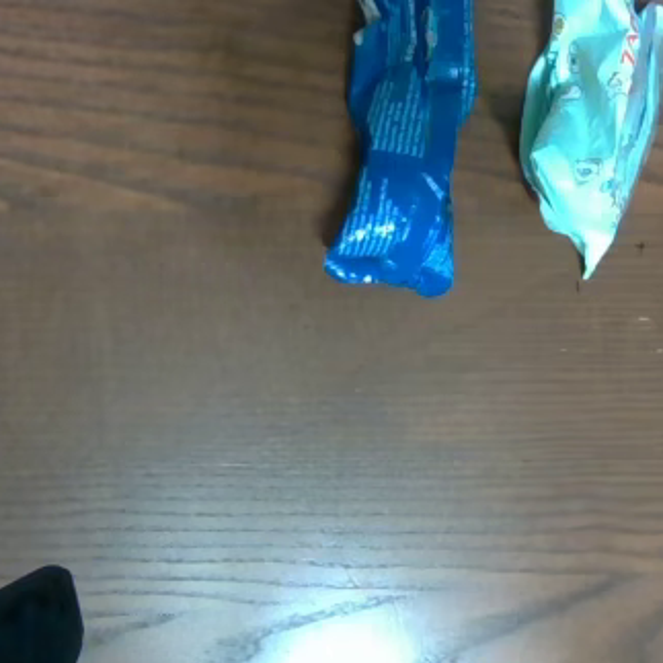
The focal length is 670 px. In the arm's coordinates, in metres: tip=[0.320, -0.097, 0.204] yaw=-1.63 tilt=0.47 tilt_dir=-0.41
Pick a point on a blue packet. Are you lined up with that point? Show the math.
Blue packet: pixel (413, 89)
Spot straight below the gripper: (311, 436)
Error right in the image ~ 0.039 m
Error up in the image ~ 0.149 m
Image right, in the arm's axes = (cos(yaw), sin(yaw)) = (cos(-1.63), sin(-1.63)) = (-0.059, -0.998)
Image up, in the arm's axes = (-sin(yaw), cos(yaw)) = (0.998, -0.059)
Move = error right * image right + error up * image up = 0.039 * (-0.059, -0.998) + 0.149 * (0.998, -0.059) = (0.146, -0.048) m
Goal = tip + move = (0.320, -0.097) + (0.146, -0.048) = (0.466, -0.145) m
Length of the move = sqrt(0.146**2 + (-0.048)**2) = 0.154 m
Lined up (within 0.02 m)? 0.154 >= 0.02, so no
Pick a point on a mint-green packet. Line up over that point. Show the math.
Mint-green packet: pixel (600, 68)
Spot straight below the gripper: (311, 436)
Error right in the image ~ 0.118 m
Error up in the image ~ 0.159 m
Image right, in the arm's axes = (cos(yaw), sin(yaw)) = (cos(-1.63), sin(-1.63)) = (-0.059, -0.998)
Image up, in the arm's axes = (-sin(yaw), cos(yaw)) = (0.998, -0.059)
Move = error right * image right + error up * image up = 0.118 * (-0.059, -0.998) + 0.159 * (0.998, -0.059) = (0.152, -0.127) m
Goal = tip + move = (0.320, -0.097) + (0.152, -0.127) = (0.472, -0.224) m
Length of the move = sqrt(0.152**2 + (-0.127)**2) = 0.198 m
Lined up to begin with (within 0.02 m)? 0.198 >= 0.02, so no
